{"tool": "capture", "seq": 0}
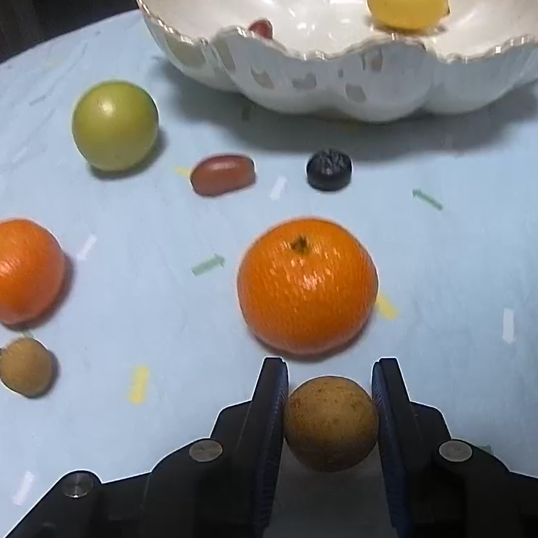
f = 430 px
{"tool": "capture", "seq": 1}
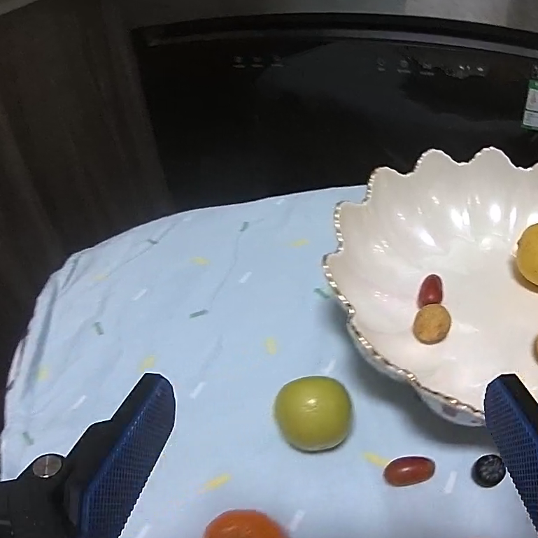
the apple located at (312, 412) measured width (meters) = 0.047
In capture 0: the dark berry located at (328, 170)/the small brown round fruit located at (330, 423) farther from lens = dark berry
